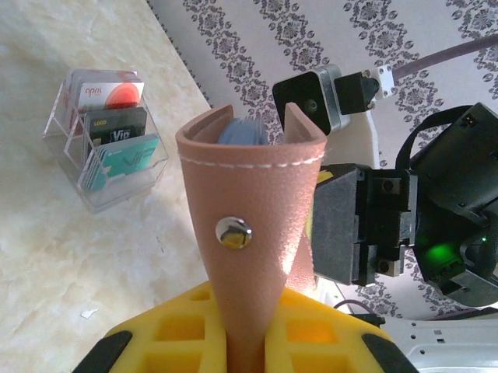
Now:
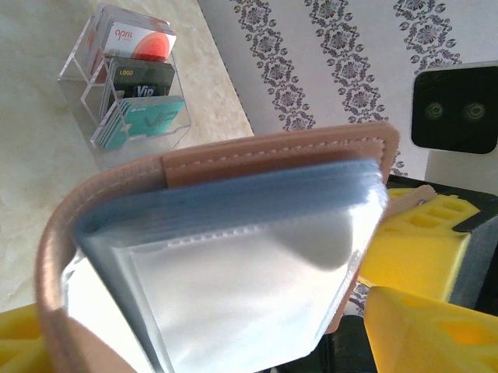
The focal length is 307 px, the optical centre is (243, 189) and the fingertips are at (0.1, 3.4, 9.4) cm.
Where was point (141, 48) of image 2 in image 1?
[112, 99]
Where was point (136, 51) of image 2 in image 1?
[108, 102]
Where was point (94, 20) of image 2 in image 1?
[66, 84]
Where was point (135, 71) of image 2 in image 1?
[108, 120]
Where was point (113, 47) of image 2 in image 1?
[85, 103]
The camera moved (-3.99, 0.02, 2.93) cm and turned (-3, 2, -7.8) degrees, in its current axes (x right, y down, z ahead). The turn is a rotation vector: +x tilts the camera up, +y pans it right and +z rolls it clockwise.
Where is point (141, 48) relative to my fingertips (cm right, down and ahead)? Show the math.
Match in image 1: (112, 99)
Lens distortion: small
Corrected for the turn = (112, 99) rotated by (3, -2, 7.8) degrees = (112, 61)
Parallax in x = 112 - 141 = -29 px
Pixels from centre = 112 - 243 = -131 px
Depth = (focal length * move right - pixels from centre * move ahead) / parallax = (307 * (-3.99) - (-131) * 2.93) / (-29) = (-1224.93 - (-383.83)) / (-29) = -841.1 / (-29) = 29.0 cm
Right of the camera ~ -9.8 cm
Down from the camera ~ -13.4 cm
Offset = (right, down, depth) - fingertips = (-9.8, -13.4, 29.0) - (0.1, 3.4, 9.4) = (-9.9, -16.8, 19.6) cm
If I closed now, would that point be between the fingertips? no
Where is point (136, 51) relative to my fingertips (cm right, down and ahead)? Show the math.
Match in image 1: (108, 102)
Lens distortion: small
Corrected for the turn = (108, 102) rotated by (3, -2, 7.8) degrees = (107, 64)
Parallax in x = 107 - 136 = -29 px
Pixels from centre = 107 - 243 = -136 px
Depth = (focal length * move right - pixels from centre * move ahead) / parallax = (307 * (-3.99) - (-136) * 2.93) / (-29) = (-1224.93 - (-398.48)) / (-29) = -826.45 / (-29) = 28.5 cm
Right of the camera ~ -10.1 cm
Down from the camera ~ -12.9 cm
Offset = (right, down, depth) - fingertips = (-10.1, -12.9, 28.5) - (0.1, 3.4, 9.4) = (-10.2, -16.3, 19.1) cm
If I closed now, would that point be between the fingertips? no
